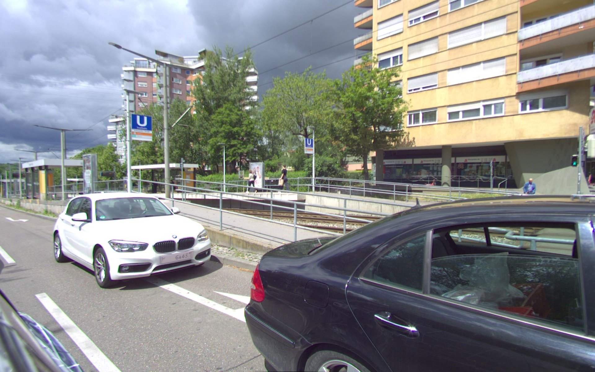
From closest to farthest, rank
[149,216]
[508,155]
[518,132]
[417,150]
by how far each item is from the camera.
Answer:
[149,216]
[518,132]
[508,155]
[417,150]

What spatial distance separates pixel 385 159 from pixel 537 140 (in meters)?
12.5

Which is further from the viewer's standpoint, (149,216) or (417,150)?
(417,150)

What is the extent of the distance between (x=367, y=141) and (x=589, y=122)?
43.6ft

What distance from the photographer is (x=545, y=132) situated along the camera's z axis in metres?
20.1

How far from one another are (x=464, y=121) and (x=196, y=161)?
1676 inches

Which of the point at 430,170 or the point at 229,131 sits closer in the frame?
the point at 430,170

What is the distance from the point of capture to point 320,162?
99.7 feet

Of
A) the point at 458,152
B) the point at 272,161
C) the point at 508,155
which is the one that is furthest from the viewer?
the point at 272,161

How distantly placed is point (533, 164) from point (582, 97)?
4749mm

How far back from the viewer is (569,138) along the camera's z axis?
2021 centimetres

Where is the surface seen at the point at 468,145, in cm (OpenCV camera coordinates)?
(1462, -317, 2574)

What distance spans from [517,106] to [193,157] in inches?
1803

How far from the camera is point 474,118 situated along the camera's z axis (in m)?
23.1

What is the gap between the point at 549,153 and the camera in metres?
21.0

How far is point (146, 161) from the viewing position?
54662mm

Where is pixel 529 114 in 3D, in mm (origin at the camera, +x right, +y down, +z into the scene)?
(15809, -4586, 20640)

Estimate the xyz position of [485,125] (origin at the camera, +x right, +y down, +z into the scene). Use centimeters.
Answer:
(1400, -424, 2253)

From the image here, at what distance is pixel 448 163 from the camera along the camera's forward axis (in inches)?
992

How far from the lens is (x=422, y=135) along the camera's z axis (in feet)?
84.1

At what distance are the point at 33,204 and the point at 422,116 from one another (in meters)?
32.0

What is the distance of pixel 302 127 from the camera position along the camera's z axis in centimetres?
3832

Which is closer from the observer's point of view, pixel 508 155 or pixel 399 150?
pixel 508 155
